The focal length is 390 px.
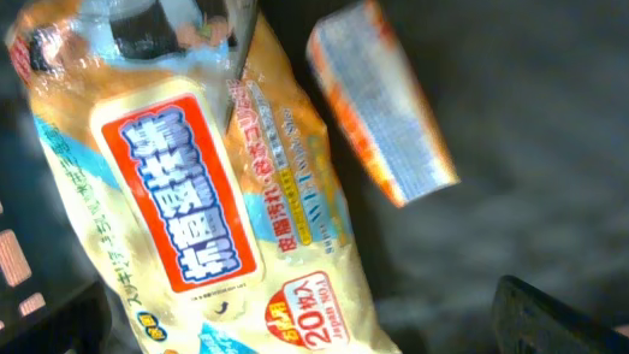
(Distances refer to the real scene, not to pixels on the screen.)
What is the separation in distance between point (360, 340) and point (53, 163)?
16.1 centimetres

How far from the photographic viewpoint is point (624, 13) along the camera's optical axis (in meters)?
0.181

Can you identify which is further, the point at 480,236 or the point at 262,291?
the point at 480,236

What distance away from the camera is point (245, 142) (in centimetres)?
16.3

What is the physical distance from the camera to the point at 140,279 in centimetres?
18.1

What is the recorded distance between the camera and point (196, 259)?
0.176 metres

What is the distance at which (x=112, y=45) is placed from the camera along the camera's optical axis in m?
0.146

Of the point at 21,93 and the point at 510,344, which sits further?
the point at 21,93

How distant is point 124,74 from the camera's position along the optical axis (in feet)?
0.493

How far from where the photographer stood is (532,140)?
196 mm

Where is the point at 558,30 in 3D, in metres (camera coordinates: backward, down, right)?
(-0.183, -0.069, 0.115)

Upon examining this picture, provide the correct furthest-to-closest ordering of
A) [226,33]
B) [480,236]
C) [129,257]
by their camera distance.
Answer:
1. [480,236]
2. [129,257]
3. [226,33]

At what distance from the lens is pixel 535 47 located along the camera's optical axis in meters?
0.185

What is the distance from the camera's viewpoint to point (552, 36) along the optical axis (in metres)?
0.184

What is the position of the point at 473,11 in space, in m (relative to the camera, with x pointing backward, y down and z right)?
(-0.182, -0.078, 0.075)

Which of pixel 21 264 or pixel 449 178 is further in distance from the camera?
pixel 21 264

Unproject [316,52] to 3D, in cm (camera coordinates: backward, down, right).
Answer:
(-14.1, -4.6, 0.1)

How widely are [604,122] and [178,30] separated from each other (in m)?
0.201

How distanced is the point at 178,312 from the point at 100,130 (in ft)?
0.297

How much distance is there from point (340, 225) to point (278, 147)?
1.86 inches

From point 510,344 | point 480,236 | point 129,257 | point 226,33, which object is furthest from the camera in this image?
point 480,236

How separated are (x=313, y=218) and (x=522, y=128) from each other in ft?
0.372

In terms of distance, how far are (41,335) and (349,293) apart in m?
0.135
